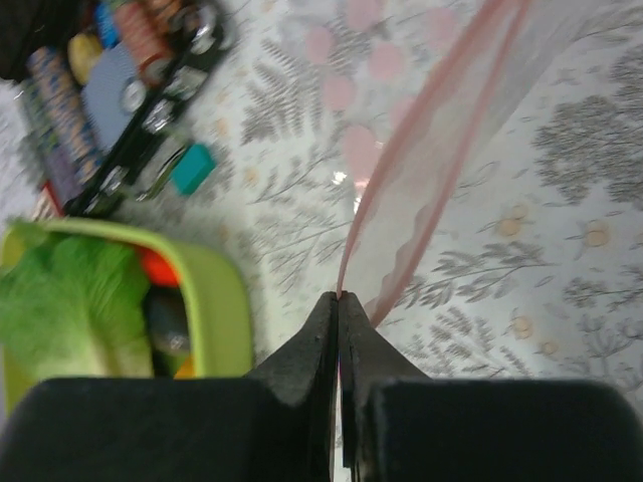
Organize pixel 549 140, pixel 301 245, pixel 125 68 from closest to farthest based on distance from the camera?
pixel 549 140 → pixel 301 245 → pixel 125 68

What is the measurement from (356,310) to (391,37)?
243 millimetres

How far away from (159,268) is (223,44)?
207 millimetres

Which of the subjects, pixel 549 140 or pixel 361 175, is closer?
pixel 549 140

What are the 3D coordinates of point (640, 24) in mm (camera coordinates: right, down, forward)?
(167, -113, 218)

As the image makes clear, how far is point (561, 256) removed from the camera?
0.246 metres

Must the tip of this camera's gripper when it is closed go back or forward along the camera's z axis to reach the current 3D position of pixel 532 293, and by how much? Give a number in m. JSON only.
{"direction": "forward", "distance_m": 0.107}

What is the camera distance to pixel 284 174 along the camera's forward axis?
0.362 m

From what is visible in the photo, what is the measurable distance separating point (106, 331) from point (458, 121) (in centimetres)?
32.4

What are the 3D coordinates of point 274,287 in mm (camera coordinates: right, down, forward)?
(-40, 40, 376)

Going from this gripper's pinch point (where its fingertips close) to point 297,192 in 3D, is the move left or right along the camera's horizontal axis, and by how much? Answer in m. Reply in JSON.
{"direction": "left", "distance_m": 0.025}

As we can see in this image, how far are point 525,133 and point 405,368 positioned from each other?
0.220 metres

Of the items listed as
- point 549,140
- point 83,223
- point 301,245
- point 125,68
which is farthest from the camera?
point 125,68

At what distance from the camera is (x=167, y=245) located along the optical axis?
0.329 meters

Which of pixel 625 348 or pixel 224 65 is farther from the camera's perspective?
pixel 224 65

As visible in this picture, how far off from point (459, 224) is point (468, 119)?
0.219 feet

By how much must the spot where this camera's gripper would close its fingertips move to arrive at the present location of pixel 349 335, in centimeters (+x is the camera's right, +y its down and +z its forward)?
(0.0, 0.2, -4.7)

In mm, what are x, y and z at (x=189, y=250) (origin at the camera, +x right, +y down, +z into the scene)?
(-105, 8, 352)

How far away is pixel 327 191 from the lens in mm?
339

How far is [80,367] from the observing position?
0.356m

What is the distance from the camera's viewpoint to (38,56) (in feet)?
1.647

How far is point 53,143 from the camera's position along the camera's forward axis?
498 millimetres

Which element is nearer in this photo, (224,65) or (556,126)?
(556,126)

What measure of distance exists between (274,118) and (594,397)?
35.7 centimetres

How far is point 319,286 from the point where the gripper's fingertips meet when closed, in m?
0.199

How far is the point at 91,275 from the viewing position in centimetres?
37.6

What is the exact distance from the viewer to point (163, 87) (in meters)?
0.385
